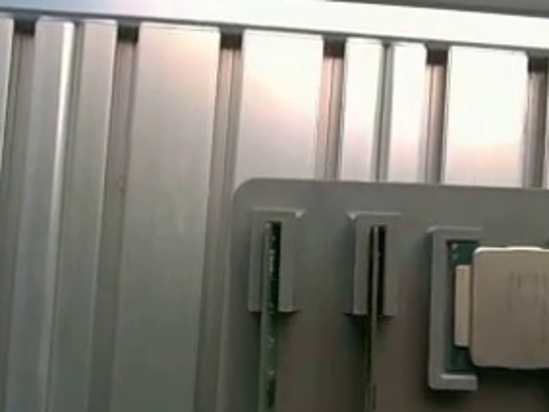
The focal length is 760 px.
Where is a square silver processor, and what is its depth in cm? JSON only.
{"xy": [524, 287], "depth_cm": 27.1}
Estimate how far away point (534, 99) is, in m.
0.298
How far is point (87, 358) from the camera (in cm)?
28.5
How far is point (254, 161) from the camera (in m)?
0.290
